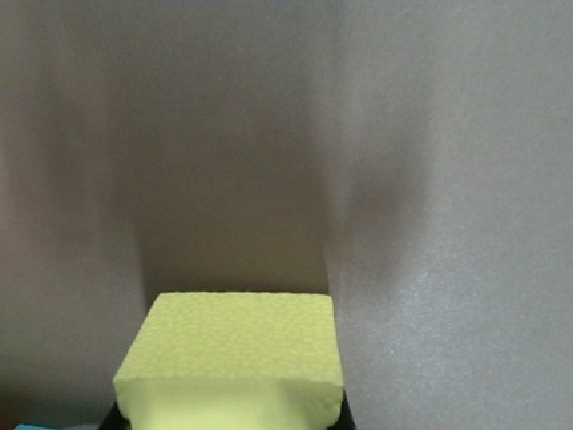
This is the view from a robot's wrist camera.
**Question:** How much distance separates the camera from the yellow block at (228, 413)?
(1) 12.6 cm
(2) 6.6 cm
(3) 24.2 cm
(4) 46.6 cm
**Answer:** 1

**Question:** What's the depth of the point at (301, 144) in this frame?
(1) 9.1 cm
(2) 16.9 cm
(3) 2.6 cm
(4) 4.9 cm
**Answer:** 2

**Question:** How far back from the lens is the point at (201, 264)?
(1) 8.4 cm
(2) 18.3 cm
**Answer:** 2

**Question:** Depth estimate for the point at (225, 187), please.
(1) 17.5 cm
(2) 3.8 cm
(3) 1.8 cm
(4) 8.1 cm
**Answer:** 1

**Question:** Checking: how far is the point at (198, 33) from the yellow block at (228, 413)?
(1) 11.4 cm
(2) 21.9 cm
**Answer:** 1

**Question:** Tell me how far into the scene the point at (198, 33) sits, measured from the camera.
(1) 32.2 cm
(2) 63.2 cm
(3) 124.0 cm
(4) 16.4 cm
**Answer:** 4

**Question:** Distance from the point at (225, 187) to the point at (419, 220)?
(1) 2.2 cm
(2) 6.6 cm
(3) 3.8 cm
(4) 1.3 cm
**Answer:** 2

